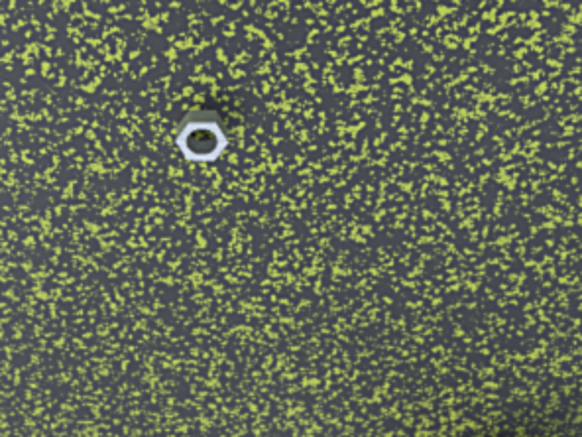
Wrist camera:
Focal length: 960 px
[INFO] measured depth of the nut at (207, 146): 20 cm.
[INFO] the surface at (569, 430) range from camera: 28 cm.
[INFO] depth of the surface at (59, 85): 19 cm.
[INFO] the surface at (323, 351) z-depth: 25 cm.
